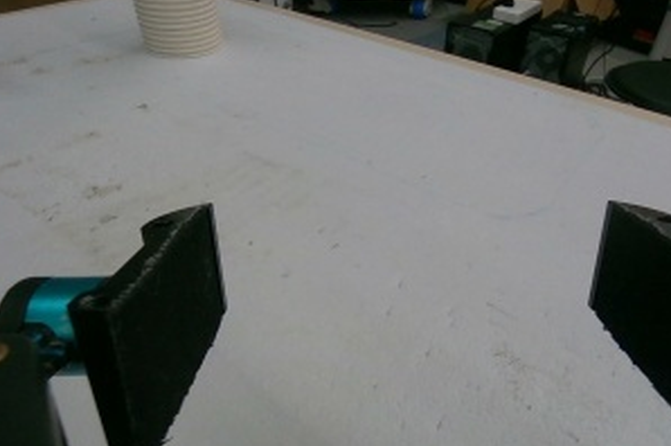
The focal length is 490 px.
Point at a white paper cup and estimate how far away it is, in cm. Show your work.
Pixel: (179, 21)
Edges: (138, 22), (217, 22)
Size in pixels = 217 - 138 = 79 px
True size ≈ 6.9 cm
Depth = focal length · true size / size in pixels = 490 · 6.9 / 79 = 42.8 cm
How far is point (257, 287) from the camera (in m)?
0.233
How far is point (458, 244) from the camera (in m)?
0.262
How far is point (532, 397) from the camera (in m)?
0.192
